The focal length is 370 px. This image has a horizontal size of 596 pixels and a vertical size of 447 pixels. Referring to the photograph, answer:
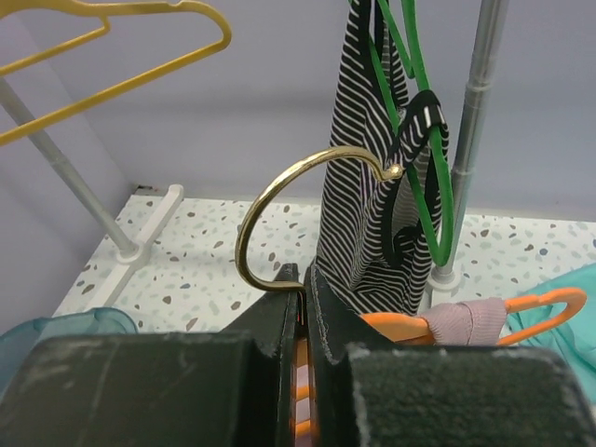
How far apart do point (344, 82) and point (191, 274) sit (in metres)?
0.450

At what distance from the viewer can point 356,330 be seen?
0.269ft

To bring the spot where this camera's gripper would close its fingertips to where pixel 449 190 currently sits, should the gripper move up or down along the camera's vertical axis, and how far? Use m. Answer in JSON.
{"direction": "up", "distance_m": 0.042}

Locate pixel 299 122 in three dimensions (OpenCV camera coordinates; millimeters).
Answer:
(-11, -188, 647)

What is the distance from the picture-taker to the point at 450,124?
1.921 ft

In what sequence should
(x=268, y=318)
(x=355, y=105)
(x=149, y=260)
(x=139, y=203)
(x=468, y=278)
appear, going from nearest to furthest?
(x=268, y=318) < (x=355, y=105) < (x=468, y=278) < (x=149, y=260) < (x=139, y=203)

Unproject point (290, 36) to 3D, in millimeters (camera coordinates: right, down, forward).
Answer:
(-22, -282, 533)

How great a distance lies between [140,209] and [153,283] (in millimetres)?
218

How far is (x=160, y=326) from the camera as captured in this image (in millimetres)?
624

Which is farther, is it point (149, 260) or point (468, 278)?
point (149, 260)

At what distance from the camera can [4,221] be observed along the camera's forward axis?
0.608m

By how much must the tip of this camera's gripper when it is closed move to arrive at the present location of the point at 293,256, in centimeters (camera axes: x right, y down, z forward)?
(-2.0, 3.3, 53.0)

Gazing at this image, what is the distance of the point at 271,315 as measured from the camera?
3.60 inches

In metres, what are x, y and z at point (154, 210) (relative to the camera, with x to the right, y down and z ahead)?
(-0.334, -0.040, 0.807)

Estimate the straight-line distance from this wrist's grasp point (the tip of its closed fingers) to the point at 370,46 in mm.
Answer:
330

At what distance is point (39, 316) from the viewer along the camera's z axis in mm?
679

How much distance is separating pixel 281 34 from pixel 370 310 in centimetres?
41.9

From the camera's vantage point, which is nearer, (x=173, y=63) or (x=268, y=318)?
(x=268, y=318)

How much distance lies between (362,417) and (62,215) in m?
0.839

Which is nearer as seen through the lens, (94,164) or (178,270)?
(178,270)

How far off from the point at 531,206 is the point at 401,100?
1.455 ft

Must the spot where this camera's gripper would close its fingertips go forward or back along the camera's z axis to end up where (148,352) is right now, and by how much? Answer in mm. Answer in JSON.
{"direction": "back", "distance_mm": 117}

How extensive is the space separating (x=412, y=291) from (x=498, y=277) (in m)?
0.278

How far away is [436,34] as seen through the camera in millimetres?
489

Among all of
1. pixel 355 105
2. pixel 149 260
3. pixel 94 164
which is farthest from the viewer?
pixel 94 164

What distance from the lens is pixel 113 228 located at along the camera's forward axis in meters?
0.647

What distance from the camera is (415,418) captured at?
0.029 metres
